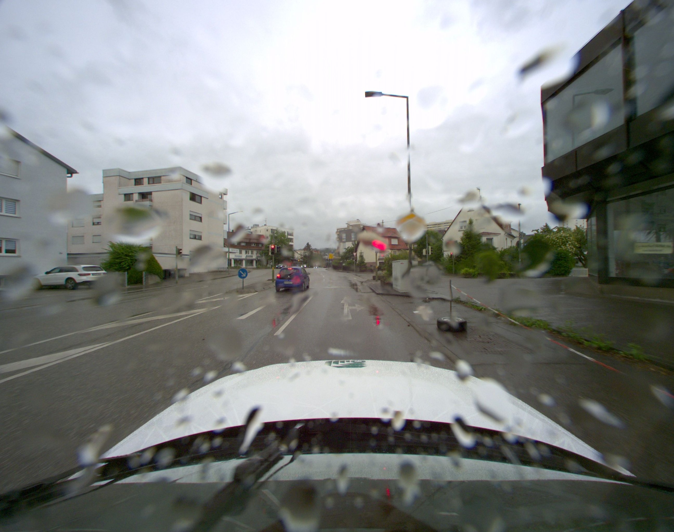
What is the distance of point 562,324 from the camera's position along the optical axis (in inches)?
180

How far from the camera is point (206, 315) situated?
25.8 feet

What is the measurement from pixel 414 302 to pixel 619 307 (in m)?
5.30

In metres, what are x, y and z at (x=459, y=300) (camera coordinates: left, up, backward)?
(-4.26, -1.28, -9.10)

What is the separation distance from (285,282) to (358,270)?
1298 inches

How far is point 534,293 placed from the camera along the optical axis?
923cm

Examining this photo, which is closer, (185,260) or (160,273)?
(160,273)

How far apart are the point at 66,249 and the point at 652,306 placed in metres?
31.9

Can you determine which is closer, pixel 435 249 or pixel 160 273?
pixel 160 273

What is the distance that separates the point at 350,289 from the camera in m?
15.1

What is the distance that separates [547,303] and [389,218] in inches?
264

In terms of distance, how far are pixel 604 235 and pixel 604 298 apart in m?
2.17

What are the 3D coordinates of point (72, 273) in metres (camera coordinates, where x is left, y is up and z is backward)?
(17.87, -0.58, -16.75)

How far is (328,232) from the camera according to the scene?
77.5m

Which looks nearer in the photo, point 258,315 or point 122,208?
point 258,315

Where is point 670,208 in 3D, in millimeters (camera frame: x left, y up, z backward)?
(-8438, 1423, -6476)

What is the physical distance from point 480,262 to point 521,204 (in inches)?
221

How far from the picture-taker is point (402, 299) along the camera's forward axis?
33.4 feet

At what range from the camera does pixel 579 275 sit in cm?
1275

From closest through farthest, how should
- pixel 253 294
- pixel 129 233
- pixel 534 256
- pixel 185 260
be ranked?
pixel 253 294 → pixel 185 260 → pixel 534 256 → pixel 129 233

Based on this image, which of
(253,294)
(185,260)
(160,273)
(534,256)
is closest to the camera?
(253,294)

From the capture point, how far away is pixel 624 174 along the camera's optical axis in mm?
6611

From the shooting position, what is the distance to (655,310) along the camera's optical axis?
5.64 meters
